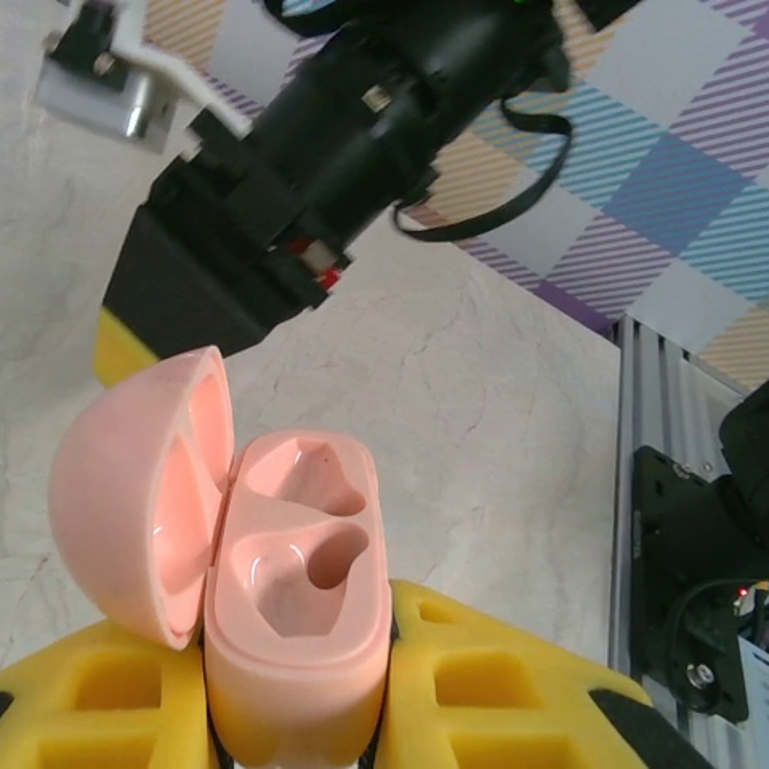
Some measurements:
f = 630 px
How wide is the charging case, so I know how far to open the claw?
Answer:
around 4.4 cm
Which one is deeper in the image, the metal rail or the charging case?
Answer:
the metal rail
what's the real distance the charging case at (295,561) to the metal rail at (649,401)
Answer:
around 58.2 cm
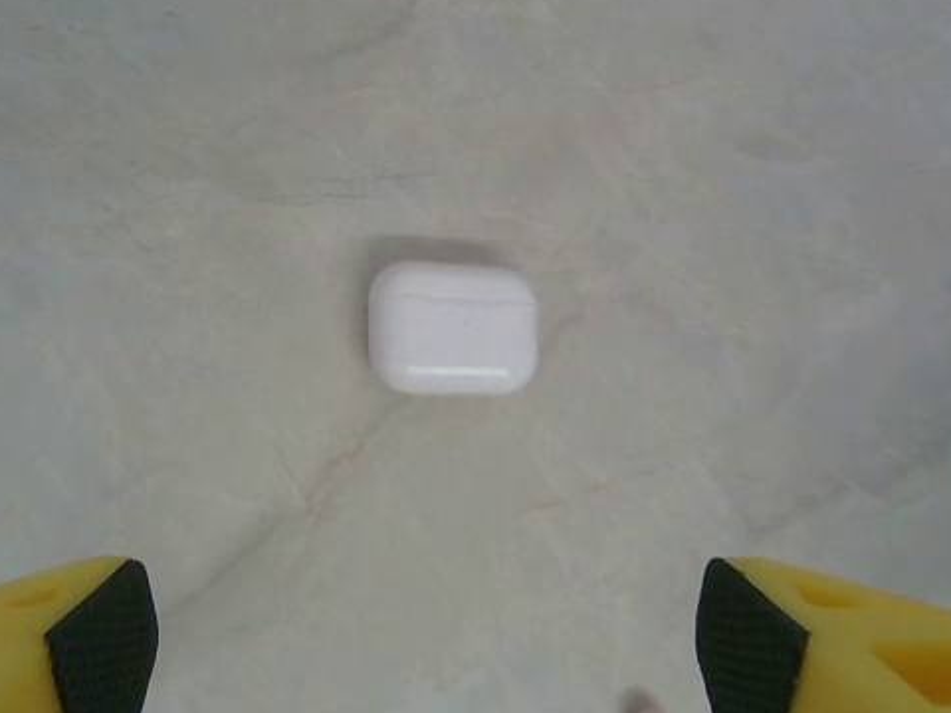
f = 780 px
How wide is the glossy white plastic charging case, so I know how far to open the claw?
Answer:
around 6.0 cm
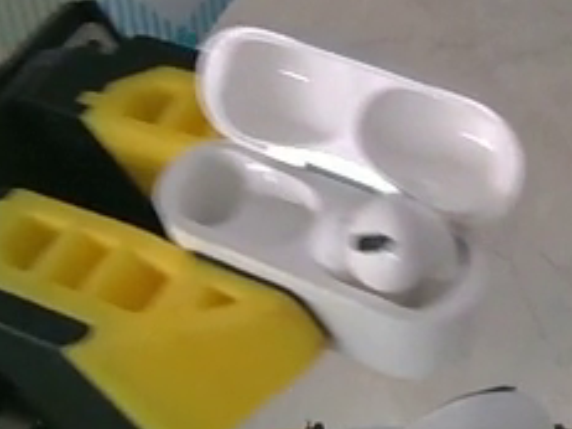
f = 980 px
How wide is the case, so I know how far to open the claw?
Answer:
around 3.9 cm
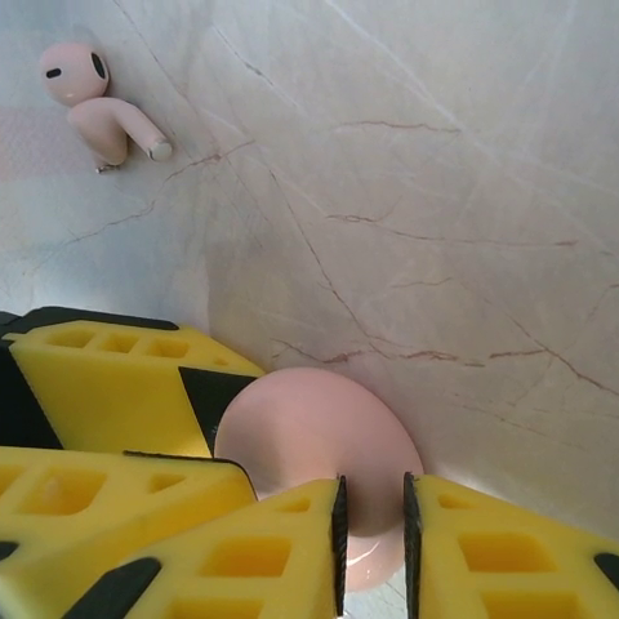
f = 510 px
How wide is the whole earbud, so I know how far to open the claw?
Answer:
around 1.5 cm
